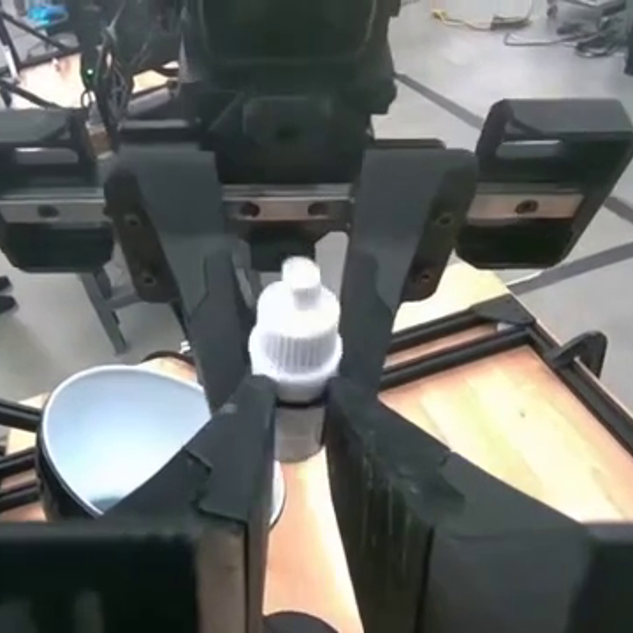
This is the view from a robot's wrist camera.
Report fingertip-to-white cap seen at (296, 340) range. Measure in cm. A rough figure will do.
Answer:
2 centimetres
